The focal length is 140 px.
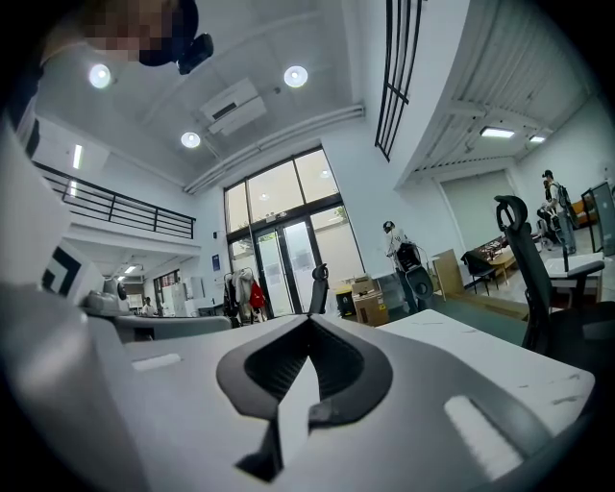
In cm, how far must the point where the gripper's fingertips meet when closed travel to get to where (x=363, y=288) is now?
264.2

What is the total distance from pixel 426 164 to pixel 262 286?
4.813 metres

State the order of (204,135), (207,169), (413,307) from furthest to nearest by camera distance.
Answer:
(207,169) → (204,135) → (413,307)

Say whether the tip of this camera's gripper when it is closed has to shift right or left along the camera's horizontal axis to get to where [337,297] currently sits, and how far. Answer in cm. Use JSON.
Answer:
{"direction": "right", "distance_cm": 58.9}

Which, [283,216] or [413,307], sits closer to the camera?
[413,307]

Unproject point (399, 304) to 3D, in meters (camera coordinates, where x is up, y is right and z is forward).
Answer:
(-1.078, 1.628, 2.281)

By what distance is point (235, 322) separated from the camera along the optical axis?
9.966ft

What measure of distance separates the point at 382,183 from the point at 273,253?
310.0 cm

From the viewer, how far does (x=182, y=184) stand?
3.884 metres

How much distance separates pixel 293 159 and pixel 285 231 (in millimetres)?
2164

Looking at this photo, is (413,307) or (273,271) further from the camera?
(273,271)

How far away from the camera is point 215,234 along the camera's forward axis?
12.717ft

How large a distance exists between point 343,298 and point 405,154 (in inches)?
113.07

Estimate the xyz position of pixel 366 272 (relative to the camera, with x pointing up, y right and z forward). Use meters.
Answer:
(-0.565, 1.165, 2.816)

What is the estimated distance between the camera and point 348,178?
10.292 ft

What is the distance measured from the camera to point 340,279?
3179 millimetres

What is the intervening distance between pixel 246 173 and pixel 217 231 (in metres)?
2.010

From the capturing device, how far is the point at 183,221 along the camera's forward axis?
12.650 ft

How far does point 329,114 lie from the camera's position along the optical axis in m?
2.981

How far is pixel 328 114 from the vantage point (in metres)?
2.978

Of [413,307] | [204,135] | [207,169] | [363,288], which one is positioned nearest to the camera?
[413,307]

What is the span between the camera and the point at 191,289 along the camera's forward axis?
3453mm

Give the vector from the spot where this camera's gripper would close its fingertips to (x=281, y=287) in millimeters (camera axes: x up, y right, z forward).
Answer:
(-1012, -693, 3361)

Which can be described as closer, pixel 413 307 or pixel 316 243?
pixel 413 307

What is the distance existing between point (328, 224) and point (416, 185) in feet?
7.295

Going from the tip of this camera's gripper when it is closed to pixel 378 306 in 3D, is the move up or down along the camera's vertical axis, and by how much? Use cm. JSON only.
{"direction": "down", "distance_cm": 89.8}

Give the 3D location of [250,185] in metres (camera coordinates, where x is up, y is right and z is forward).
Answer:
(1.843, -1.849, 4.180)
